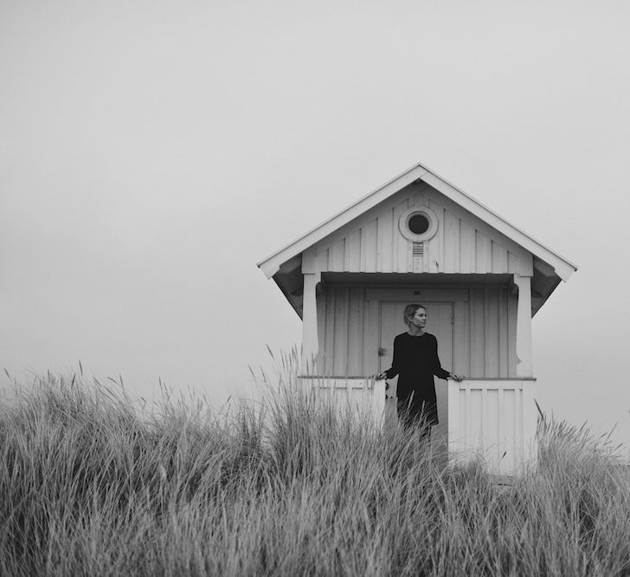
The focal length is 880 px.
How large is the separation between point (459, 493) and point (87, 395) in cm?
479

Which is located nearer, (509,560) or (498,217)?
(509,560)

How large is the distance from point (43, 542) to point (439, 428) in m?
6.83

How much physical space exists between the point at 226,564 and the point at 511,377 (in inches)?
257

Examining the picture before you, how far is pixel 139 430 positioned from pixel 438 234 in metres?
5.35

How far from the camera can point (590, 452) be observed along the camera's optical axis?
11.5m

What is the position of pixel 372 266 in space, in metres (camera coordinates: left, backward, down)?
(-0.86, -13.14, -0.33)

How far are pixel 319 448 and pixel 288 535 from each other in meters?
2.11

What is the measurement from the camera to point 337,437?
32.2 ft

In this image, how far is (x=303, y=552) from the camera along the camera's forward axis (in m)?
7.70

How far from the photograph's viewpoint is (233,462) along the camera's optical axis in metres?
10.2

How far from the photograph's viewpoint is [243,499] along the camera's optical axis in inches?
355

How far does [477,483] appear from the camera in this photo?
10148 millimetres

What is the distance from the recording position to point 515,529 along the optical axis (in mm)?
8484

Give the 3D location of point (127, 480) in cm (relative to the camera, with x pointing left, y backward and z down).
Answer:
(202, -949, 207)

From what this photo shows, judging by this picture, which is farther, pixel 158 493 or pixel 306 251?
pixel 306 251

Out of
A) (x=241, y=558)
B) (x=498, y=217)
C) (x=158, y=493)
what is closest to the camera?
(x=241, y=558)

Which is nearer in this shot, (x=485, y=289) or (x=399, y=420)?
(x=399, y=420)

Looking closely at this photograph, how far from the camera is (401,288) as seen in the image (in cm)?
1479

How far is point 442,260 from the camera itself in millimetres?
13094

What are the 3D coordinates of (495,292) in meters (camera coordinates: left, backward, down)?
(-2.99, -14.60, 0.06)

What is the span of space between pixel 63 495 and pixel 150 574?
88.5 inches

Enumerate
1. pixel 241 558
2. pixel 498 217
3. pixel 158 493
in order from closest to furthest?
1. pixel 241 558
2. pixel 158 493
3. pixel 498 217
